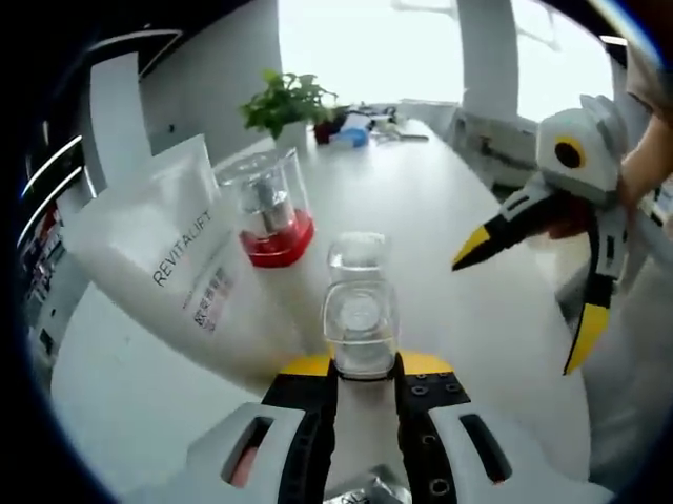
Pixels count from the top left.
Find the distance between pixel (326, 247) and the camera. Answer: 30.2 cm.
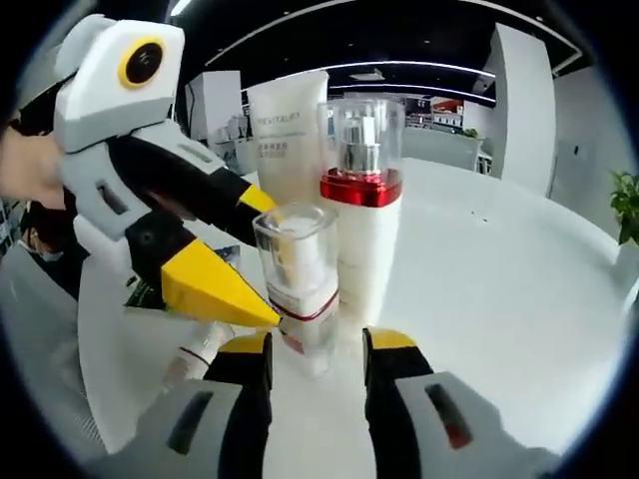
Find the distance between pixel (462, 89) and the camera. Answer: 326.8 cm.
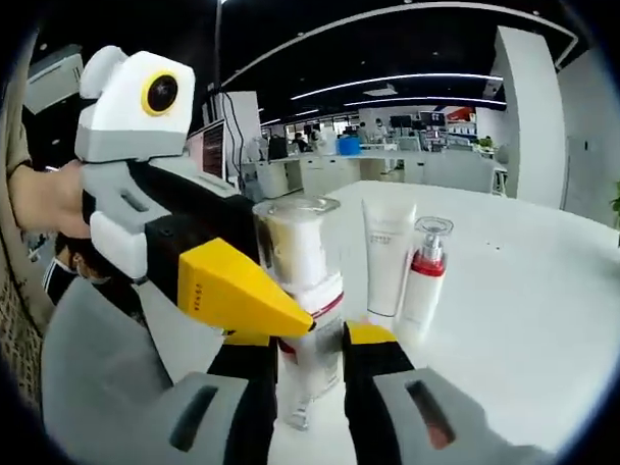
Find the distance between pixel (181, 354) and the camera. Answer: 24.7 cm.
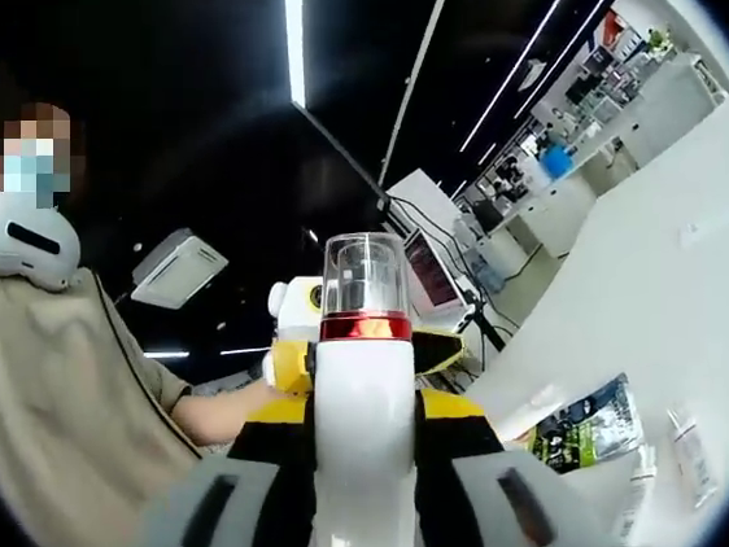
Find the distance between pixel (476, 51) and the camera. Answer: 257.1 cm.
